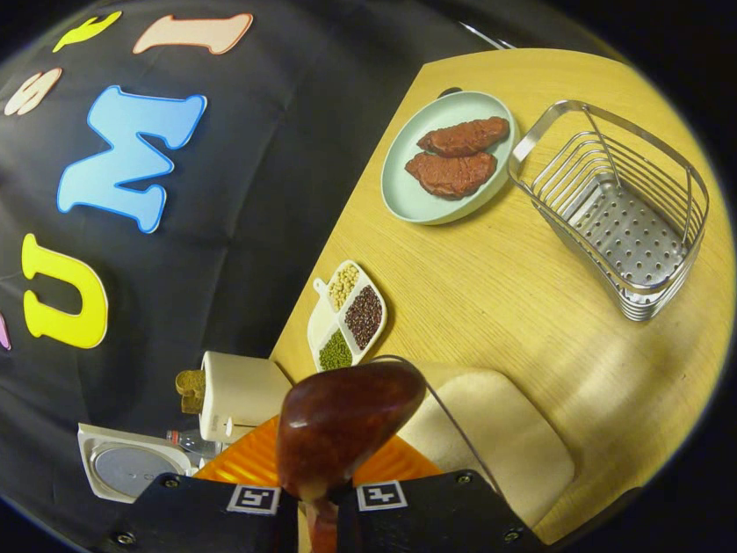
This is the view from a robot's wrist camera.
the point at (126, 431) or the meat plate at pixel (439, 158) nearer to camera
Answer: The meat plate at pixel (439, 158).
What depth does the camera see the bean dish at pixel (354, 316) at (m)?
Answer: 0.359 m.
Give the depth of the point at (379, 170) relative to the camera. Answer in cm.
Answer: 44.8 cm.
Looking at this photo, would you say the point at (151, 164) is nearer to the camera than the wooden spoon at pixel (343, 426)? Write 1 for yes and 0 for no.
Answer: 0
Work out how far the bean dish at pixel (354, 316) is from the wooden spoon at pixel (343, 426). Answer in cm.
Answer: 30.4 cm.
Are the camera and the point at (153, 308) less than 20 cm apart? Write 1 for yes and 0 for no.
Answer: 0
